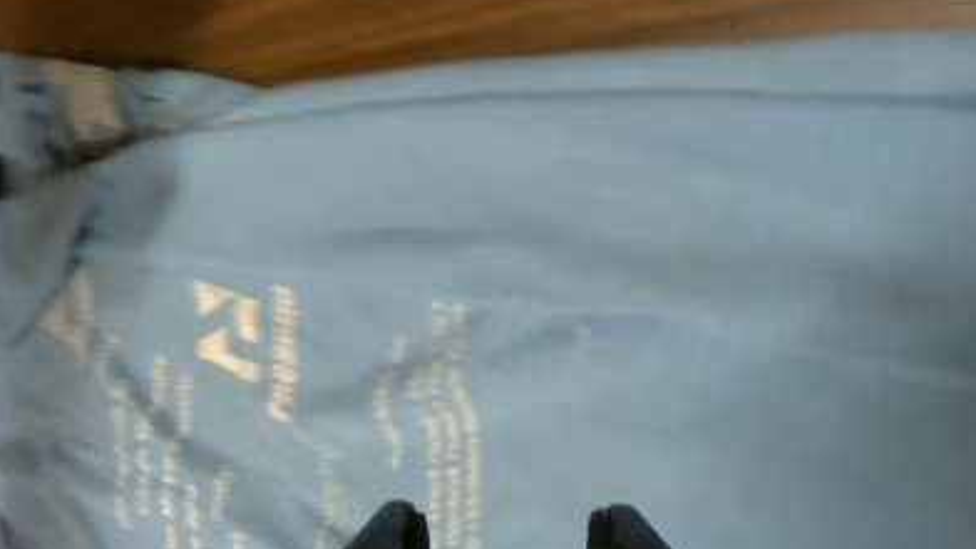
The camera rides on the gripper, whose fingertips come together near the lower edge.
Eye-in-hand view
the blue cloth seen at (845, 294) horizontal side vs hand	right
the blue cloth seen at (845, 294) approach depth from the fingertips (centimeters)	10.2
